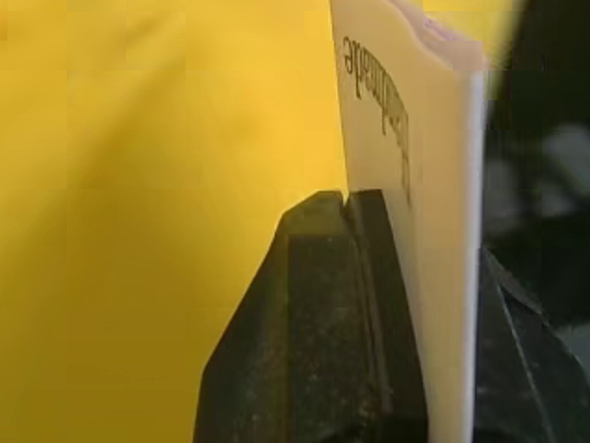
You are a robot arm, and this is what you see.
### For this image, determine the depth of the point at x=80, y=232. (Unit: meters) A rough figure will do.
0.13 m, roughly.

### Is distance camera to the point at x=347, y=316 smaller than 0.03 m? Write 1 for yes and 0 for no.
0

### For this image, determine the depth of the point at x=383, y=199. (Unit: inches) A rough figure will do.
Approximately 3 in.

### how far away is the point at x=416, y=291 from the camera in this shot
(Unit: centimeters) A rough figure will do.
Around 6 cm.

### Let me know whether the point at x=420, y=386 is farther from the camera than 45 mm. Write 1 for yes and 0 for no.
1

